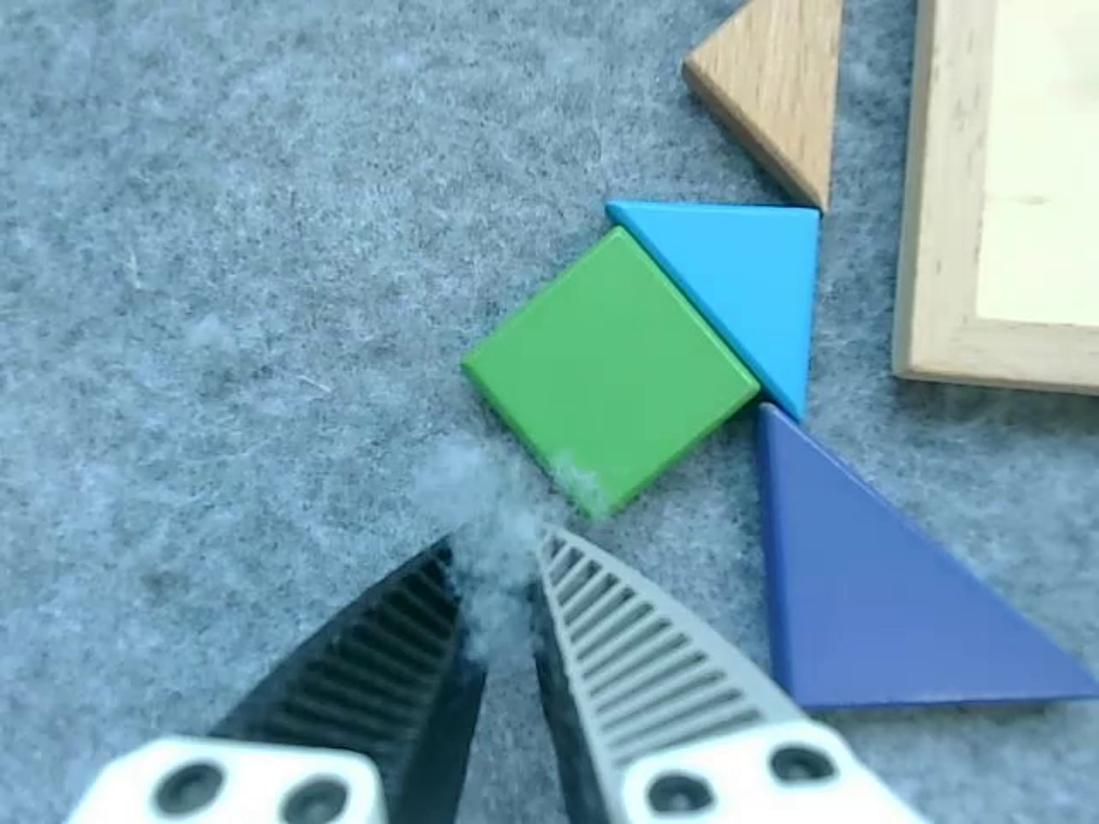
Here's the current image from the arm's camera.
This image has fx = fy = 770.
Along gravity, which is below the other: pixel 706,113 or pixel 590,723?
Of pixel 706,113 and pixel 590,723, pixel 706,113 is lower.

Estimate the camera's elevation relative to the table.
The lens's height over the table is 0.130 m.

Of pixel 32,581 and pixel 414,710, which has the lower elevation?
The one that's lower is pixel 32,581.

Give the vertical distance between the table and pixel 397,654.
Pixel 397,654 is 0.031 m above the table.

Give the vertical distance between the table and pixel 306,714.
Pixel 306,714 is 0.045 m above the table.

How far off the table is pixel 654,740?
Relative to the table, the height of pixel 654,740 is 0.048 m.

